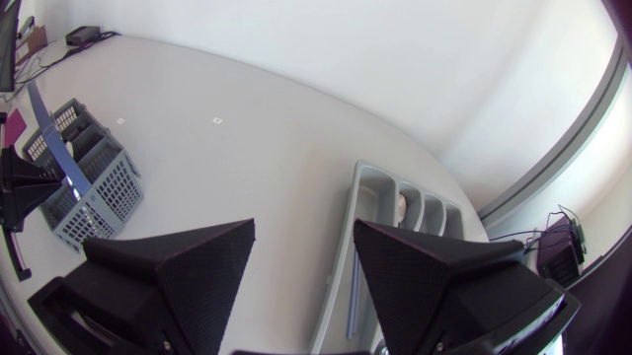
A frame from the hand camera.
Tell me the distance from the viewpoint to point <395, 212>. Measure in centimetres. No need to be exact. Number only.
36
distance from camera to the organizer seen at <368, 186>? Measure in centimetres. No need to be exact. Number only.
43
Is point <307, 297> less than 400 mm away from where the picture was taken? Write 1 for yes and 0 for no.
1
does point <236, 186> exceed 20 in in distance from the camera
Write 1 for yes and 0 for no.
0
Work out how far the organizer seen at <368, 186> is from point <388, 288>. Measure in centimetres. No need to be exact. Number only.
37
